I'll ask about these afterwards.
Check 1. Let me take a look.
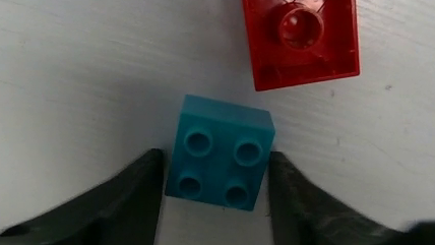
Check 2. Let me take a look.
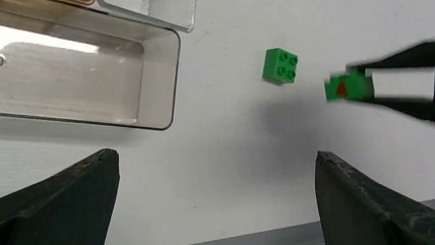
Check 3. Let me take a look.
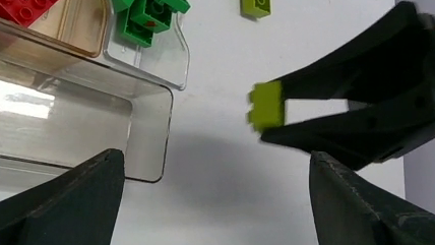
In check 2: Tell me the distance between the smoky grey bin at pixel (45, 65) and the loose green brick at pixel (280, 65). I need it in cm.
Around 23.6 cm, point to point.
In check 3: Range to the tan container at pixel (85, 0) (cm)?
About 33.3 cm from the camera.
